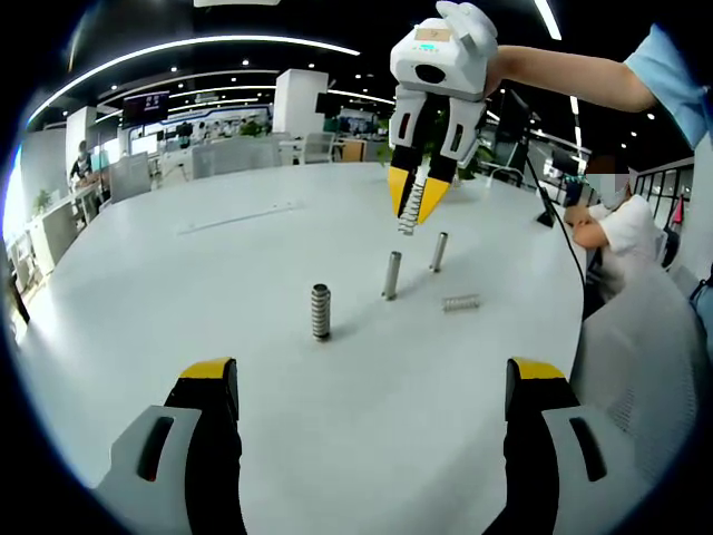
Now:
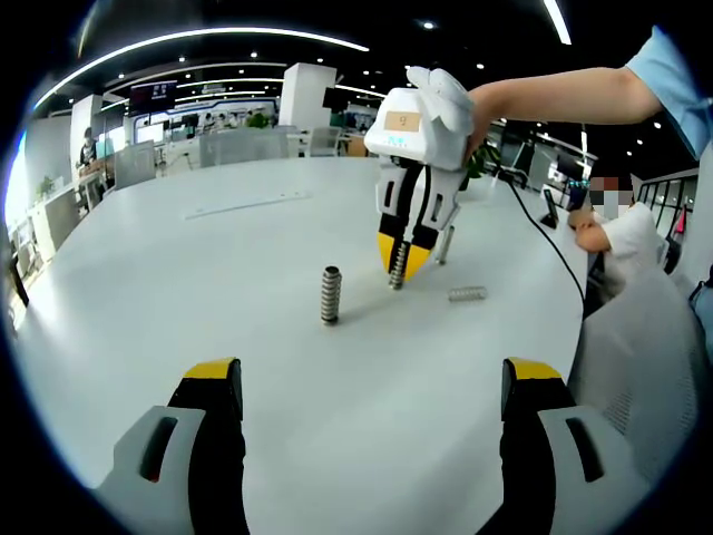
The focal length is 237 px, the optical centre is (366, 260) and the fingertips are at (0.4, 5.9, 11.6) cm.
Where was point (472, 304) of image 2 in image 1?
[467, 313]
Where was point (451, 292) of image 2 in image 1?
[446, 301]
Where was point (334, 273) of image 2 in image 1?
[323, 291]
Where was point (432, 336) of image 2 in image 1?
[427, 347]
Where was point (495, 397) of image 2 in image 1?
[497, 402]
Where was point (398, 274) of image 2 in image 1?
[390, 286]
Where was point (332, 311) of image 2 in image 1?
[323, 327]
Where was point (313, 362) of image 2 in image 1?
[306, 379]
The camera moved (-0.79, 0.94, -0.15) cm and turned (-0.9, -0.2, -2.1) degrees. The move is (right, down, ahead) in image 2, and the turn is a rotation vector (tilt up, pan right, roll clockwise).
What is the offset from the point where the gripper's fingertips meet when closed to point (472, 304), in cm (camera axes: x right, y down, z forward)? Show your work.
Same point in image 1: (467, 313)
Lens distortion: small
With the camera's turn undone = (467, 313) rotated by (0.9, 0.2, 2.1) degrees = (466, 313)
Shift in y = 313 - 304 = 9 px, too small to triangulate
Depth ≈ 26.2 cm
Right of the camera ≈ 12.8 cm
Down from the camera ≈ 5.3 cm
From the fingertips = (right, down, depth) - fingertips = (12.8, 5.3, 26.2) - (0.4, 5.9, 11.6) = (12.4, -0.6, 14.6) cm
Between the fingers? no
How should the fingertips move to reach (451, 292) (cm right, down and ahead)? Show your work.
Same point in image 1: (446, 301)
Lens distortion: small
With the camera's turn undone = (446, 301) rotated by (0.9, 0.2, 2.1) degrees = (445, 300)
Shift in y = 300 - 292 = 8 px, too small to triangulate
Depth ≈ 26.5 cm
Right of the camera ≈ 10.1 cm
Down from the camera ≈ 3.8 cm
From the fingertips = (right, down, depth) - fingertips = (10.1, 3.8, 26.5) - (0.4, 5.9, 11.6) = (9.7, -2.1, 14.9) cm
Between the fingers? no
